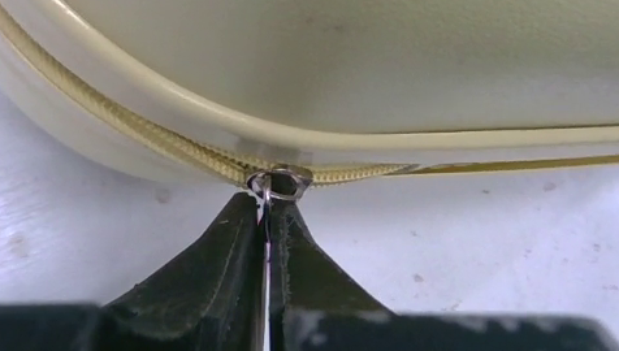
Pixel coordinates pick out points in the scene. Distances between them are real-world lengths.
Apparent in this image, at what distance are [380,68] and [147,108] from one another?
0.048 metres

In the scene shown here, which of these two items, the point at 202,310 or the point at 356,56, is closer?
the point at 202,310

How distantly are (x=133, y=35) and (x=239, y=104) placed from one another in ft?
0.084

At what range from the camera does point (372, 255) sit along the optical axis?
28.4 centimetres

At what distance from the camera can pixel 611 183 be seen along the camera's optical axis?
39.1 cm

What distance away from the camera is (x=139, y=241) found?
0.743ft

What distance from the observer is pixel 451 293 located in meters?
0.307

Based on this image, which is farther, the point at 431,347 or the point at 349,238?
the point at 349,238

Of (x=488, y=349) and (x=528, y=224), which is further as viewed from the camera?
(x=528, y=224)

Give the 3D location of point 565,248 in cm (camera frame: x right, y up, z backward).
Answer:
(15.8, -4.5, -35.8)

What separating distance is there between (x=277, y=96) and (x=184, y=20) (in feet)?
0.082

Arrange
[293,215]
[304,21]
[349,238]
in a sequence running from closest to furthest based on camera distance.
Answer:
1. [304,21]
2. [293,215]
3. [349,238]

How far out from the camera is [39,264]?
0.678 feet

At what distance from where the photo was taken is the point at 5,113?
8.15 inches

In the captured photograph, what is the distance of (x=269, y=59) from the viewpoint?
0.359ft

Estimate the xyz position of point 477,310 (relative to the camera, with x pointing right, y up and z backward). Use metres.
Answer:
(0.091, -0.073, -0.315)

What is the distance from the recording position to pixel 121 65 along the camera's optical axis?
10.6 centimetres

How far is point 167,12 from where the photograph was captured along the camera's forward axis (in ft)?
0.332

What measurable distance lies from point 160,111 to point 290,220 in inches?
1.40

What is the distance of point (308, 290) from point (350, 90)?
49 mm

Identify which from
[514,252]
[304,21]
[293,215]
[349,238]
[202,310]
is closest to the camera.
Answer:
[202,310]

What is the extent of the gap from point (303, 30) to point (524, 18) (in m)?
0.043

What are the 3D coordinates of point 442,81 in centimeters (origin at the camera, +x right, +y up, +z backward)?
(2.8, 2.0, -12.0)
